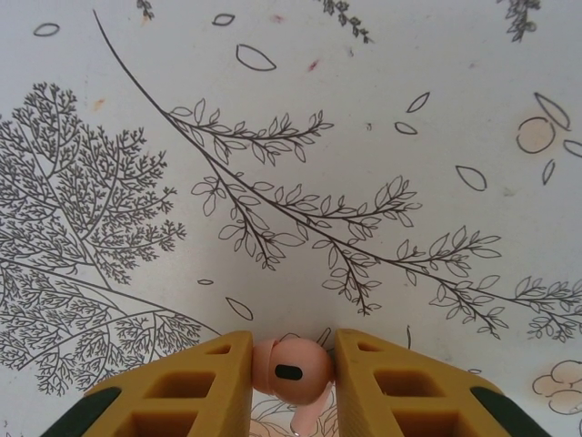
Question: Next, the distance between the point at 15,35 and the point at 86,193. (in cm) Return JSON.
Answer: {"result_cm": 3.5}

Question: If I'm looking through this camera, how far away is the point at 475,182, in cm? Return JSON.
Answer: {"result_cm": 7.6}

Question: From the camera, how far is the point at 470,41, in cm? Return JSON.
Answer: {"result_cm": 6.7}

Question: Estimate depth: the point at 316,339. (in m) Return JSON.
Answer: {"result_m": 0.093}

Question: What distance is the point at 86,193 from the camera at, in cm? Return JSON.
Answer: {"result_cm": 8.5}

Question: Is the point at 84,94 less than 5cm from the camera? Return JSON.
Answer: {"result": false}

